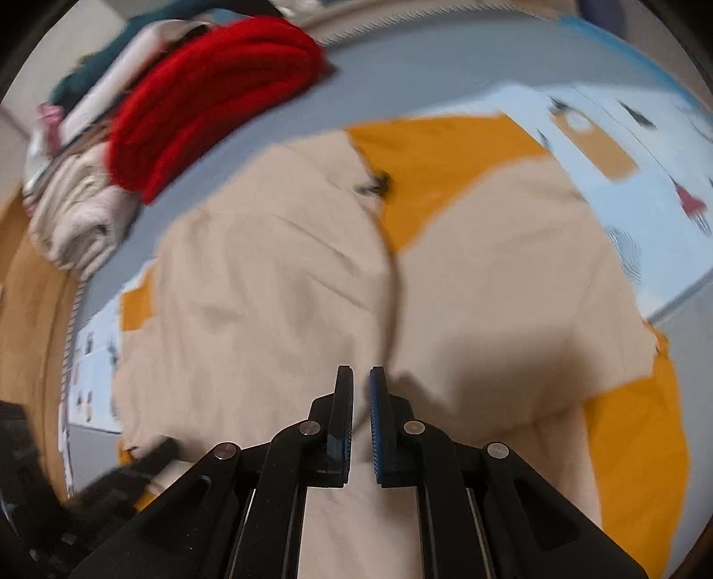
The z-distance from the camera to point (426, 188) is 18.2 cm.
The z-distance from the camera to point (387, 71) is 34.9 cm.
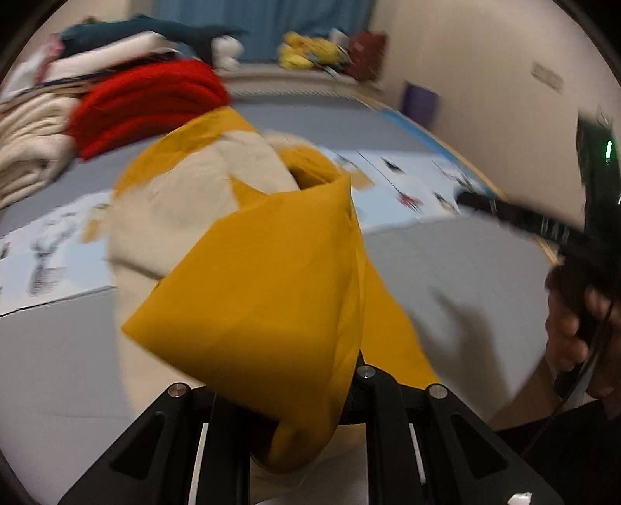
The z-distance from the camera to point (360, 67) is 105.2 cm.
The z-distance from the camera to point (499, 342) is 32.0 cm.
